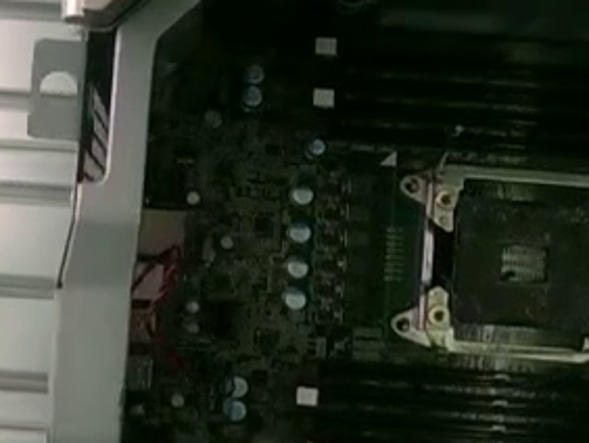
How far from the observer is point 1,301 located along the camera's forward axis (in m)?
0.339

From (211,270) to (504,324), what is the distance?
0.119 metres

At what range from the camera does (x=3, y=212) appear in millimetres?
341

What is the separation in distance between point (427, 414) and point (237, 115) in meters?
0.141

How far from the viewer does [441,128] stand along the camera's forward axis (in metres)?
0.347

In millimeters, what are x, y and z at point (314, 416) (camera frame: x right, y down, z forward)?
(7, 77, 330)

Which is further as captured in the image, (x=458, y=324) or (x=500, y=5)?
(x=458, y=324)

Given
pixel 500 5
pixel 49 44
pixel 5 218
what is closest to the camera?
pixel 49 44

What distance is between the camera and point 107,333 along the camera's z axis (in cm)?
17.7

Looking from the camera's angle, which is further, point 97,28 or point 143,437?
point 143,437

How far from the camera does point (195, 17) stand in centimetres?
21.2

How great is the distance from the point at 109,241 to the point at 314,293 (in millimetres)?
158

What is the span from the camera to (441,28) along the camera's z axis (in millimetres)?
351

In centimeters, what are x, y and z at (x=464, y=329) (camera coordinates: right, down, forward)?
(6.7, 4.3, 34.4)

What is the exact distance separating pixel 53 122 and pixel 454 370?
208 millimetres

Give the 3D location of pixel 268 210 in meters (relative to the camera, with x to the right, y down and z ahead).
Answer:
(-0.011, -0.005, 0.335)

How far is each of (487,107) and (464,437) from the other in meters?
0.133

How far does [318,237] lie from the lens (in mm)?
337

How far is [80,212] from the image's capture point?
0.193 metres

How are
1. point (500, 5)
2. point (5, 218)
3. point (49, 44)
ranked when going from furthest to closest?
point (5, 218)
point (500, 5)
point (49, 44)

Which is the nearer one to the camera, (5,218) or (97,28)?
(97,28)

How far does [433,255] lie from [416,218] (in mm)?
16

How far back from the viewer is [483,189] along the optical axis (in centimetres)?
34.8
